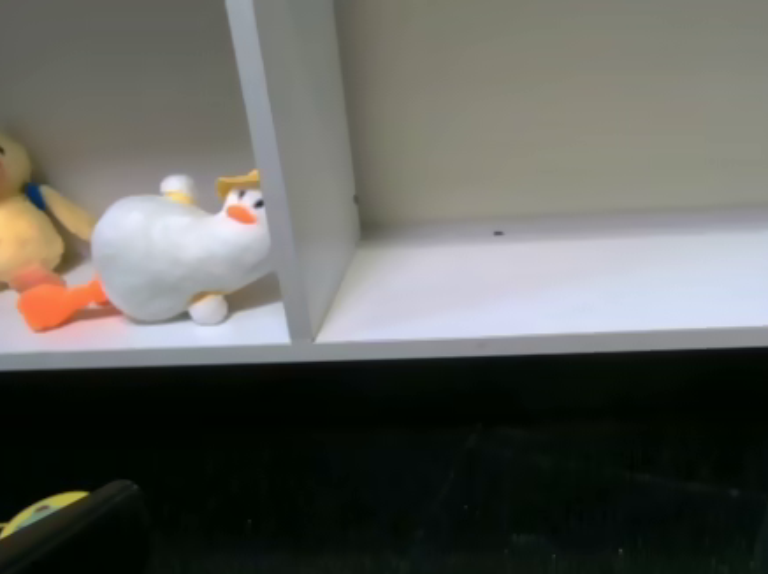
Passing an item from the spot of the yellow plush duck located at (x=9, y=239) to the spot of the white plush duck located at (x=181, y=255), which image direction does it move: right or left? right
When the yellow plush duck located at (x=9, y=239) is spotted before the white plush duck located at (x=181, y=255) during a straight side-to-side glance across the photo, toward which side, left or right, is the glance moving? right
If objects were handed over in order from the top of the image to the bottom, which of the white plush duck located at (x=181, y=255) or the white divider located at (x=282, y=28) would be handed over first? the white divider
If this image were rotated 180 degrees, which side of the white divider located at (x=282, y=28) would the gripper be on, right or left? left
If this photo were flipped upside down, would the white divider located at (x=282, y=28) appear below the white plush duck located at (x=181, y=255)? yes
